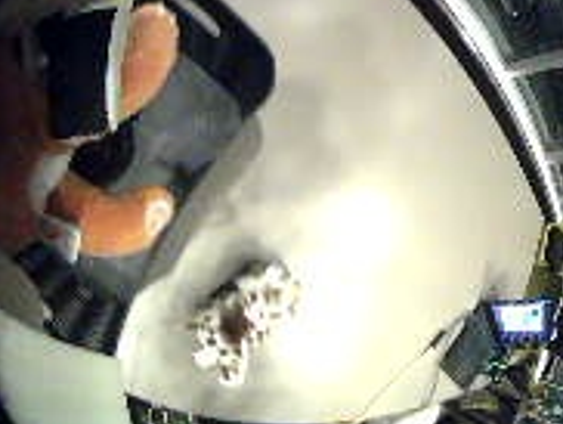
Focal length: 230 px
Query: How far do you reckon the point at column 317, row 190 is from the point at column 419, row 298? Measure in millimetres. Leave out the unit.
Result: 349
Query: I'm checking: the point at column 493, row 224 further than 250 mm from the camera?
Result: yes
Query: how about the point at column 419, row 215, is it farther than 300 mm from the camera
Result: yes
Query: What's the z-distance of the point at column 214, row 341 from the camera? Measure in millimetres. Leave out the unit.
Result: 257
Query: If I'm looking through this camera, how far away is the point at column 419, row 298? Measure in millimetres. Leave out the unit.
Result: 442
